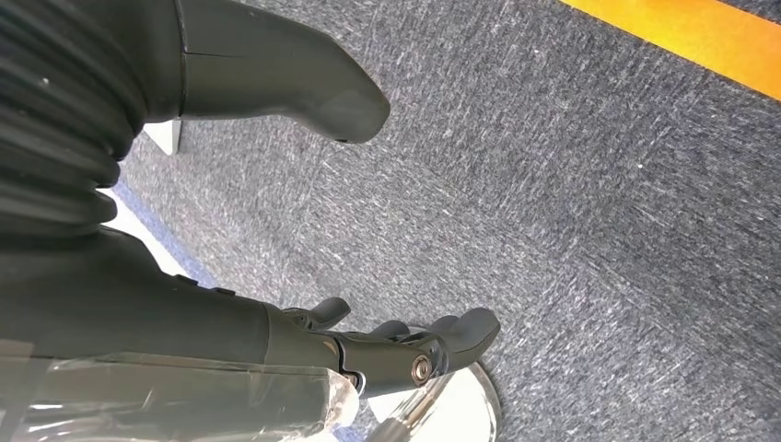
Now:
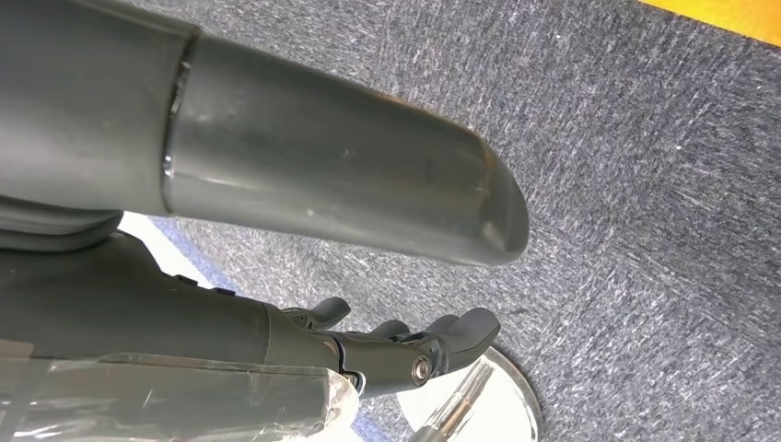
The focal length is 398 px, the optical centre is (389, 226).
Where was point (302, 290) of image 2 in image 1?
[276, 280]
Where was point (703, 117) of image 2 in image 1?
[663, 139]
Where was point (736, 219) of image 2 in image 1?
[686, 236]
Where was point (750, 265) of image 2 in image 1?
[696, 279]
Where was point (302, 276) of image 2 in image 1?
[276, 267]
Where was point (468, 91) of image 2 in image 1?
[448, 96]
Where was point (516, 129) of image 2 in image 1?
[492, 137]
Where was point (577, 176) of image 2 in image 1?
[547, 186]
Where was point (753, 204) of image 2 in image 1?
[702, 224]
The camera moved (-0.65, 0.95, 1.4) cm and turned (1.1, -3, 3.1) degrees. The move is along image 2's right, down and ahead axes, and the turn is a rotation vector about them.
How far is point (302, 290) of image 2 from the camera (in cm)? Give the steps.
Same point in image 1: (276, 280)
Lens distortion: small
Corrected for the turn = (276, 280) rotated by (-1.1, 3, -3.1) degrees = (301, 292)
Disparity in y = 292 − 290 = 2 px, too small to triangulate
Depth by eye ≈ 99.5 cm
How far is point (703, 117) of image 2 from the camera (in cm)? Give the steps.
Same point in image 1: (663, 139)
Lens distortion: small
Corrected for the turn = (663, 139) rotated by (-1.1, 3, -3.1) degrees = (688, 128)
Disparity in x = 688 − 703 = -15 px
Pixels from centre = 688 − 389 = 299 px
Depth = (focal length × move right − pixels from centre × move ahead) ÷ disparity = (398 × (-0.65) − 299 × 1.4) ÷ (-15) = (-258.7 − 418.6) ÷ (-15) = -677.3 ÷ (-15) = 45.2 cm
